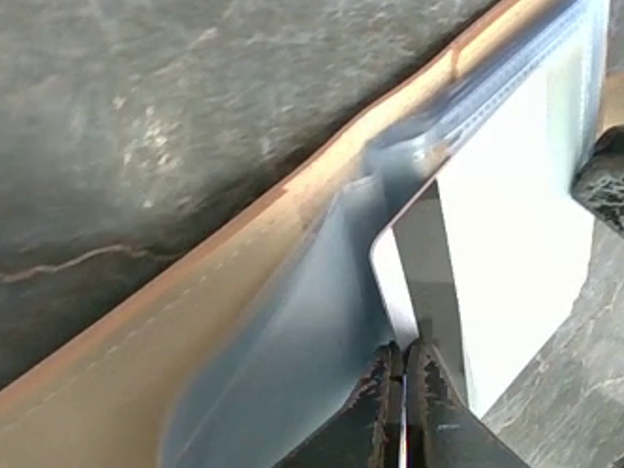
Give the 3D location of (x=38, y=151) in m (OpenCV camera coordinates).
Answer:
(-0.031, -0.009, 0.089)

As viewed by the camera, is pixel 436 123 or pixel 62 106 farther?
pixel 436 123

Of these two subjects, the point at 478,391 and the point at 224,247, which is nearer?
the point at 224,247

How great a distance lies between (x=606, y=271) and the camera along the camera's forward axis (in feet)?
0.82

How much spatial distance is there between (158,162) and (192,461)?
5.1 centimetres

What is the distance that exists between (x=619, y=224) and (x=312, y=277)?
87 mm

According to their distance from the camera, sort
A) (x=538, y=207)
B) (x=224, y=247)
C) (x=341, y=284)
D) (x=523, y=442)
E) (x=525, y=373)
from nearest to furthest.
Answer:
(x=224, y=247) < (x=341, y=284) < (x=538, y=207) < (x=525, y=373) < (x=523, y=442)

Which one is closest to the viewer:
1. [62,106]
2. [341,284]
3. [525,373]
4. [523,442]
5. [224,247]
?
[62,106]

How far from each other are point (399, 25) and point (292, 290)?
0.05 meters

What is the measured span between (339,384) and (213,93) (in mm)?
65

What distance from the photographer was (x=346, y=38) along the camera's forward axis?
117 mm

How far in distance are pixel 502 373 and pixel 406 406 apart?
88mm

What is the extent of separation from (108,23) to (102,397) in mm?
50

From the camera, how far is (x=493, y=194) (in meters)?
0.15

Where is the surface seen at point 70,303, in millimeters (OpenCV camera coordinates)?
(-31, 9, 99)

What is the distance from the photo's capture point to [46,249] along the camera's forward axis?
94 millimetres

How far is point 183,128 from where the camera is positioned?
10.2cm

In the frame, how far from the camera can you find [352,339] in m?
0.14

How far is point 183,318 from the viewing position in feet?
0.36

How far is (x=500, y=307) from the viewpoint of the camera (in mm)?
172

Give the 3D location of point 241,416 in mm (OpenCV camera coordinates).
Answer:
(-12, 31, 127)

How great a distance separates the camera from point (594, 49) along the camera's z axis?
162 millimetres

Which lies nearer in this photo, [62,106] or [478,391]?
[62,106]
